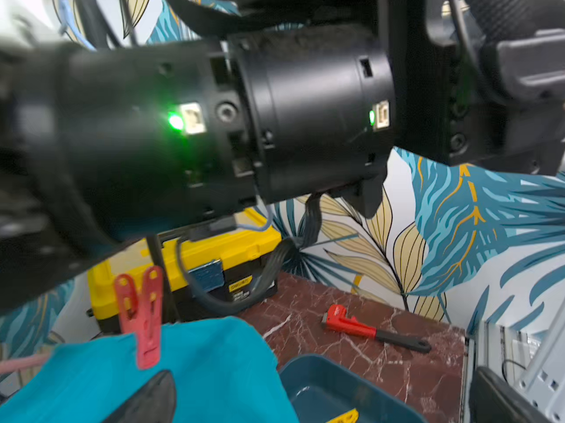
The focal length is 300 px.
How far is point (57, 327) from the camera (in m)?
0.584
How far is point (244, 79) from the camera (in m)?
0.085
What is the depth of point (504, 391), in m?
0.081
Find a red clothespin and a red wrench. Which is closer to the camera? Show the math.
Red clothespin: at (139, 314), depth: about 17.9 cm
Red wrench: at (353, 325), depth: about 62.5 cm
Comparison: 17.9 < 62.5
Closer: red clothespin
